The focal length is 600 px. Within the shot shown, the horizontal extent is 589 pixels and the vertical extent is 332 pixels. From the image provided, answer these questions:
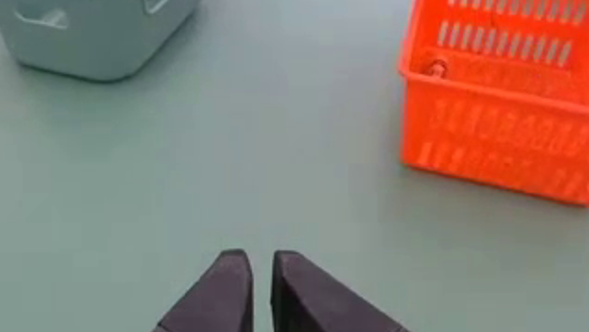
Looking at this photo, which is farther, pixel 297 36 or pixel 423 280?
pixel 297 36

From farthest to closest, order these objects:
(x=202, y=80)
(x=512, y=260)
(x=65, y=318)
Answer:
(x=202, y=80), (x=512, y=260), (x=65, y=318)

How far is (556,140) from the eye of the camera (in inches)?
11.42

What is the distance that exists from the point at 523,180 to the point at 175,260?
176 mm

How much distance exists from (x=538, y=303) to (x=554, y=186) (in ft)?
0.221

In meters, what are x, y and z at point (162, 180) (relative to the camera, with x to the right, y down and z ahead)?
(-0.071, 0.008, 0.312)

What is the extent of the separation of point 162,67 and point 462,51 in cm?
19.4

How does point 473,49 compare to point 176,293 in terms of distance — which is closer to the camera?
point 176,293

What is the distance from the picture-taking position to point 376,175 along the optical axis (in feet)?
1.065

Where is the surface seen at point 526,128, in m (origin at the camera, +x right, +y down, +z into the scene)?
(0.103, -0.017, 0.289)

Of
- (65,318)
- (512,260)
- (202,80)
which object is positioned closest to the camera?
(65,318)

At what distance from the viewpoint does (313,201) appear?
309mm

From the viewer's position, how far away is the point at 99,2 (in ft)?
0.995

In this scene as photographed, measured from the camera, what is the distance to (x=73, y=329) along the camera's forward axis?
0.230 meters

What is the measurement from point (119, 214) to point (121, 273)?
4.0cm

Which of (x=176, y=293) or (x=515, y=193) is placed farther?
(x=515, y=193)

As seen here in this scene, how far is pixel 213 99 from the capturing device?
0.362 m

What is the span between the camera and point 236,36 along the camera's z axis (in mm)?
420

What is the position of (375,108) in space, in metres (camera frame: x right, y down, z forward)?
(0.046, -0.034, 0.370)

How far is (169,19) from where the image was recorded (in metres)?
0.373

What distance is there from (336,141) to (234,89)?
7.4 cm

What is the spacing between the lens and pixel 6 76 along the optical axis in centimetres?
35.7

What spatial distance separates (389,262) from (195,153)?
121 mm
